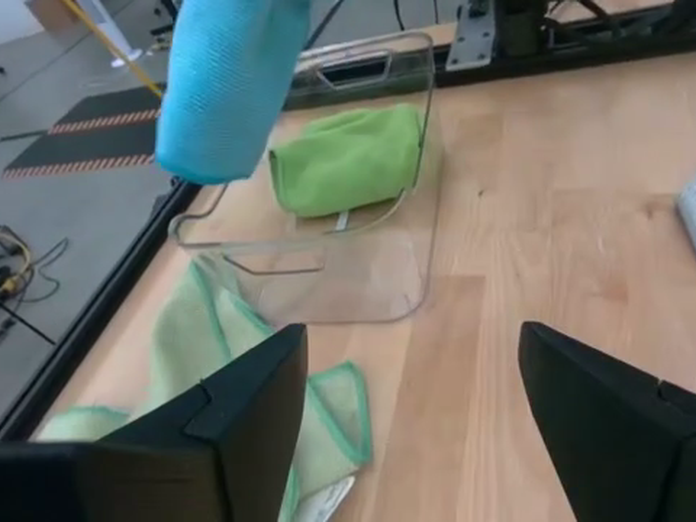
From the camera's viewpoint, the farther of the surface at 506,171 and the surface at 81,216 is the surface at 81,216.
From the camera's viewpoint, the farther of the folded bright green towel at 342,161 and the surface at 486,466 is the folded bright green towel at 342,161.
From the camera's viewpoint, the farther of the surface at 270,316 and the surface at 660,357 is the surface at 270,316.
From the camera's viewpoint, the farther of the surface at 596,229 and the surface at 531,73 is the surface at 531,73.
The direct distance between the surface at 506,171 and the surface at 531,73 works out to 160 mm.
